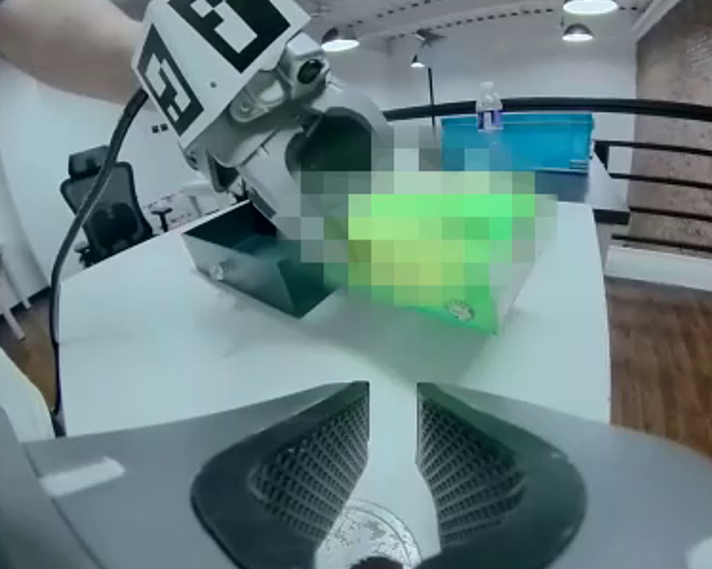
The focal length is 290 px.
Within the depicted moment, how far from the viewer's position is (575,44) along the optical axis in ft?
9.25

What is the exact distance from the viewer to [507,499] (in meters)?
0.06

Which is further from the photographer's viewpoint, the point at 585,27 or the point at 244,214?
the point at 585,27

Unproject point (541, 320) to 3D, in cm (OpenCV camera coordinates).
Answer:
(14.3, 3.2, 19.8)

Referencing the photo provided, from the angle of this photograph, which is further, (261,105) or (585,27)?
(585,27)

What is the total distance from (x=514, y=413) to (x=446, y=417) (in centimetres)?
2.2

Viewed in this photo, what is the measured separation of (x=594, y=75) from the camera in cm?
289.4

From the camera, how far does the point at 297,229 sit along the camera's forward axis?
0.17m

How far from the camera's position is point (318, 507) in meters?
0.09

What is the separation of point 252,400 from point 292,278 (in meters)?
0.10

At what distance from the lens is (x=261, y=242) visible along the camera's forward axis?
1.417 ft

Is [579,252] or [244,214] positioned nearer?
[579,252]

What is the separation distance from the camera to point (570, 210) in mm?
354

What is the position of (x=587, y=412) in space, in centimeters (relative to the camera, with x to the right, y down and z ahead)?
(12.8, 7.8, 12.9)

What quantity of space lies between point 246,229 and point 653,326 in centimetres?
196.1

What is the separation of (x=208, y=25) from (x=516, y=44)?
18.953 ft

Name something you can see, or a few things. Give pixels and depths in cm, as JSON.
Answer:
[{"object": "container", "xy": [246, 269], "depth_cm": 28.0}]

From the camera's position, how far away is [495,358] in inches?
7.12
